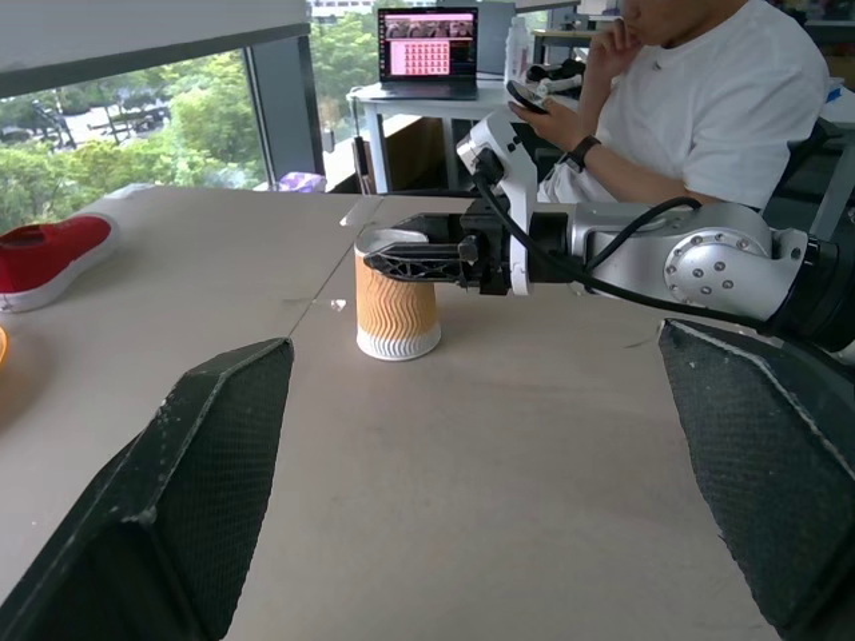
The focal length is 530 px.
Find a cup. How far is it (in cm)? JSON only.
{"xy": [396, 313], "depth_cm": 39.6}
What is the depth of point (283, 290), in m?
0.497
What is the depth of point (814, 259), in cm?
27.5
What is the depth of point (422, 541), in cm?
28.3
